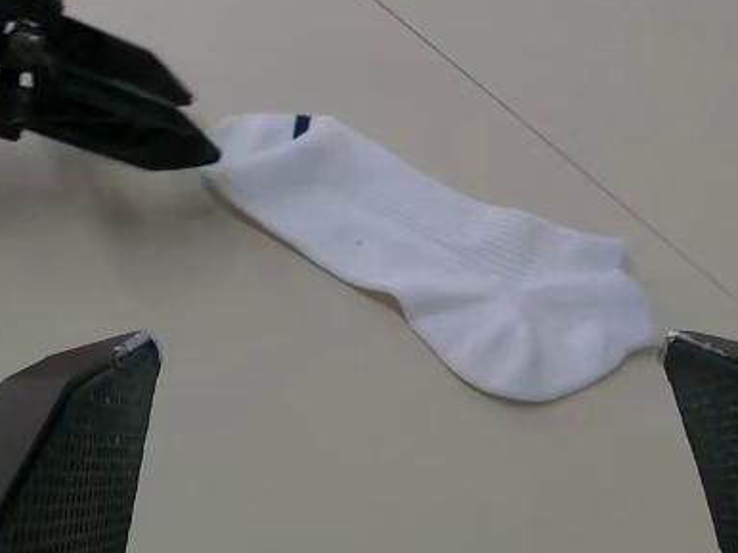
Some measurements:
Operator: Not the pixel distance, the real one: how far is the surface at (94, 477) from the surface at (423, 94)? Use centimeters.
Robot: 35.2 cm
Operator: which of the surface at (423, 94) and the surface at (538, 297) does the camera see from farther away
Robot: the surface at (423, 94)
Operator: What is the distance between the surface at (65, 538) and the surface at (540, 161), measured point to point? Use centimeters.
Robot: 32.9 cm
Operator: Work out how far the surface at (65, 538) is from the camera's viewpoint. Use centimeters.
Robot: 7.0 cm
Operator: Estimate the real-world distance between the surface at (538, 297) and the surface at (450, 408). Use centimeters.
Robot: 5.9 cm
